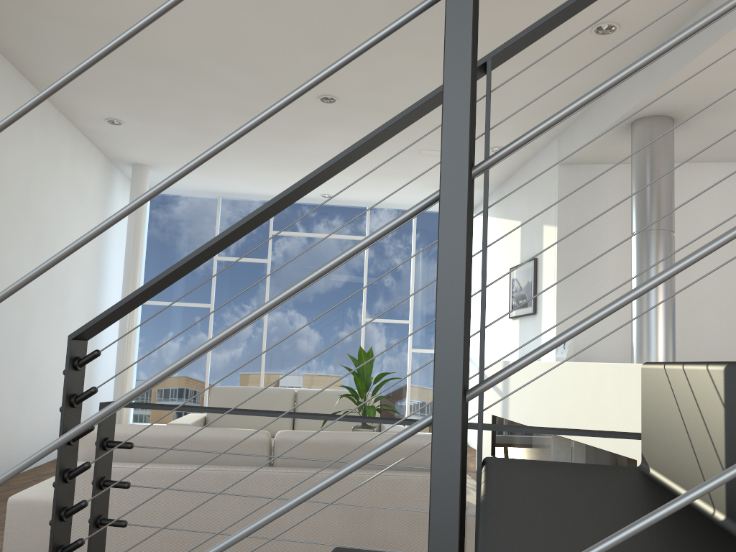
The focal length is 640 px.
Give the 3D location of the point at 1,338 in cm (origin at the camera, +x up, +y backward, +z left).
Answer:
(-26, -369, 213)

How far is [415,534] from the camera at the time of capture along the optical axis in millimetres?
2047

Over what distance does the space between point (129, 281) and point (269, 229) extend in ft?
5.44

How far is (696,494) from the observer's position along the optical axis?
6.9 inches

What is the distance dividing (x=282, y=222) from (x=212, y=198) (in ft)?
2.48

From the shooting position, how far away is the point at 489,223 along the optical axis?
6010mm

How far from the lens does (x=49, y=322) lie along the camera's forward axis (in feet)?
14.4

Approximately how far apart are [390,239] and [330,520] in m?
4.90

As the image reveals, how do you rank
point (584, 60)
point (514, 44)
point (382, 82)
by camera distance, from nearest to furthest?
1. point (514, 44)
2. point (584, 60)
3. point (382, 82)

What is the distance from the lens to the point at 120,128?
15.2ft

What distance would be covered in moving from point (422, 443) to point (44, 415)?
3.30 metres

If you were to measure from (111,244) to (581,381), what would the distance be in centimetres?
423

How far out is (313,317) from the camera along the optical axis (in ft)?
21.6

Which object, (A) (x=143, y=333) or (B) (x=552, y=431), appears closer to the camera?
(B) (x=552, y=431)

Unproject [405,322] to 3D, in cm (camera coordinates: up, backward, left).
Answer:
(-31, -665, -39)

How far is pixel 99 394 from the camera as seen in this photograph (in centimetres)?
550

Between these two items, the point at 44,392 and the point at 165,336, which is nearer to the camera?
the point at 44,392

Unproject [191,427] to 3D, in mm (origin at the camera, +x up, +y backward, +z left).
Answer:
(-446, -2110, 584)

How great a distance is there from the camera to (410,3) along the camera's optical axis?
2.85 metres

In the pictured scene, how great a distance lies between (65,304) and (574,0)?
4.42 metres

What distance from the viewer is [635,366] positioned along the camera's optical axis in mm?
2629

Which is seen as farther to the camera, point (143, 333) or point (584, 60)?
point (143, 333)

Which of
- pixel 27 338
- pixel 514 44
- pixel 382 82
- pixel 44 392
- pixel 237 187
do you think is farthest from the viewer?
pixel 237 187
